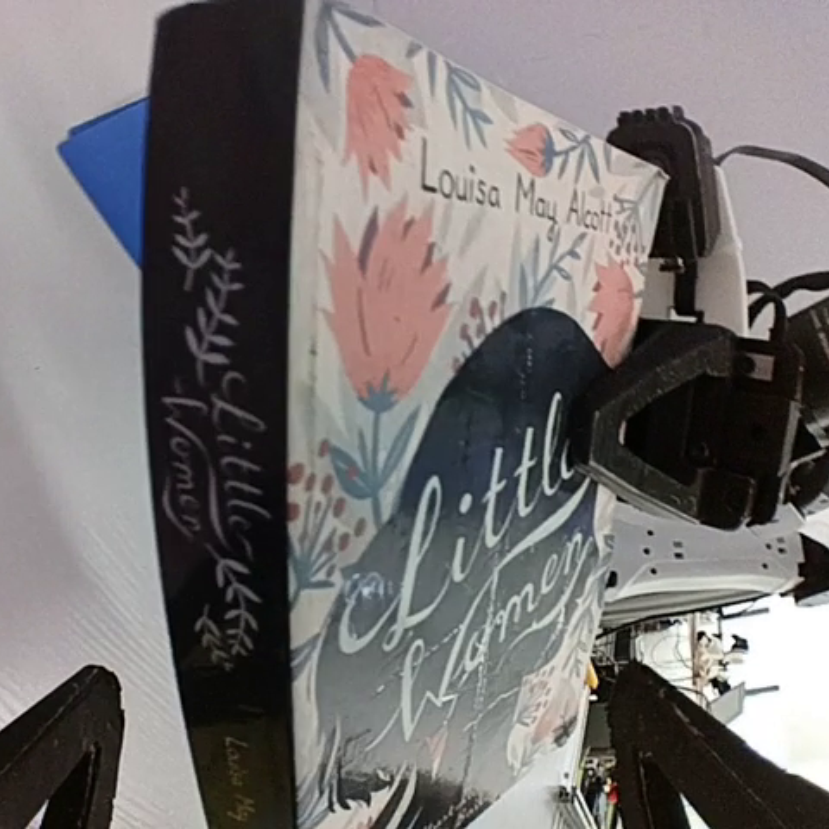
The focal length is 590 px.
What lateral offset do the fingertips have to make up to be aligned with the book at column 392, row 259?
In the left-right direction, the book at column 392, row 259 is displaced from the claw by 0.2 cm to the right.

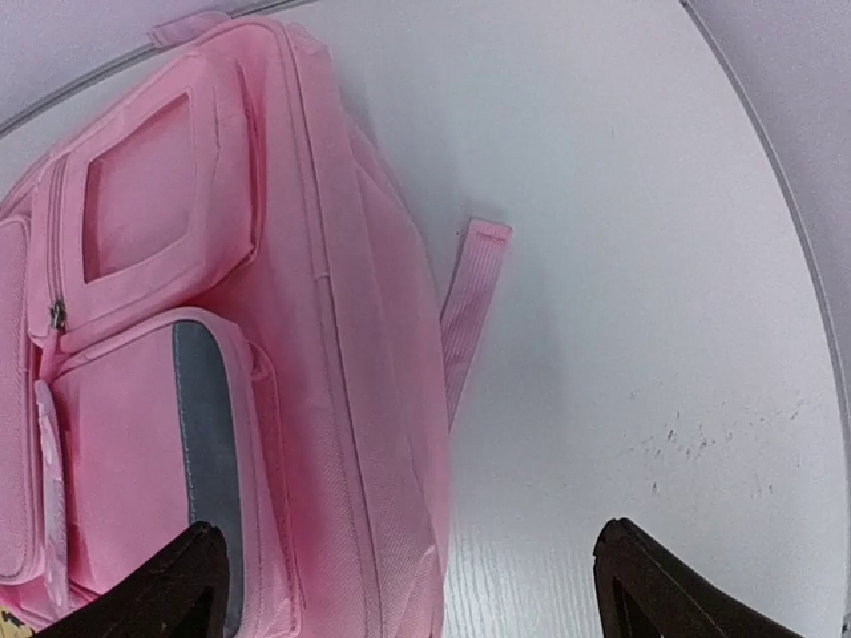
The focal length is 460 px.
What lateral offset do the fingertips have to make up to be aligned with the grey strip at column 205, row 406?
In the left-right direction, the grey strip at column 205, row 406 is displaced from the claw by 7.0 cm to the left.

